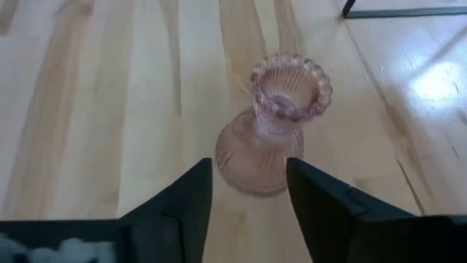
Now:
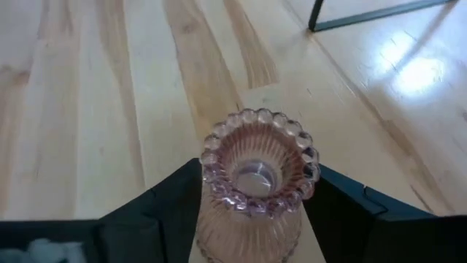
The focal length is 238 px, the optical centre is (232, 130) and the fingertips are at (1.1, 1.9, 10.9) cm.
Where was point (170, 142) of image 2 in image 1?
[206, 88]
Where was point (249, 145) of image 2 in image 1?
[282, 82]
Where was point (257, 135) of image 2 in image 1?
[289, 75]
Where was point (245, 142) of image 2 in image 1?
[280, 79]
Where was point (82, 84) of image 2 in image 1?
[136, 25]
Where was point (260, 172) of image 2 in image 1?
[288, 100]
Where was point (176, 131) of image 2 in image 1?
[212, 82]
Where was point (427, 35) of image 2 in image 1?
[451, 44]
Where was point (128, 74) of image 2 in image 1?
[177, 24]
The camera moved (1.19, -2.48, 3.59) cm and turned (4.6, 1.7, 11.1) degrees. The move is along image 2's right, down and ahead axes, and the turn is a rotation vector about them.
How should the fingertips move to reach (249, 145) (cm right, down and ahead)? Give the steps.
Same point in image 1: (282, 82)
Lens distortion: small
With the camera's turn undone = (282, 82) rotated by (-4.6, -1.7, -11.1) degrees = (266, 94)
Shift in y = 94 - 145 = -51 px
Pixels from centre = 94 - 130 = -36 px
Depth = (focal length * move down - pixels from centre * move ahead) / shift = (238 * (-2.48) - (-36) * 3.59) / (-51) = (-590.24 - (-129.24)) / (-51) = -461 / (-51) = 9.0 cm
Right of the camera = (x - centre x) * depth / focal length = (249 - 232) * 9.0 / 238 = 0.6 cm
Down from the camera = (y - centre y) * depth / focal length = (145 - 130) * 9.0 / 238 = 0.6 cm
From the fingertips = (right, down, depth) - fingertips = (0.6, 0.6, 9.0) - (1.1, 1.9, 10.9) = (-0.5, -1.3, -1.9) cm
Would the fingertips close on that exact spot? no
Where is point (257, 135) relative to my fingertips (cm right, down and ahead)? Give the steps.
Same point in image 1: (289, 75)
Lens distortion: small
With the camera's turn undone = (289, 75) rotated by (-4.6, -1.7, -11.1) degrees = (271, 86)
Shift in y = 86 - 135 = -49 px
Pixels from centre = 86 - 130 = -44 px
Depth = (focal length * move down - pixels from centre * move ahead) / shift = (238 * (-2.48) - (-44) * 3.59) / (-49) = (-590.24 - (-157.96)) / (-49) = -432.28 / (-49) = 8.8 cm
Right of the camera = (x - centre x) * depth / focal length = (257 - 232) * 8.8 / 238 = 0.9 cm
Down from the camera = (y - centre y) * depth / focal length = (135 - 130) * 8.8 / 238 = 0.2 cm
From the fingertips = (right, down, depth) - fingertips = (0.9, 0.2, 8.8) - (1.1, 1.9, 10.9) = (-0.2, -1.7, -2.1) cm
Would the fingertips close on that exact spot? no
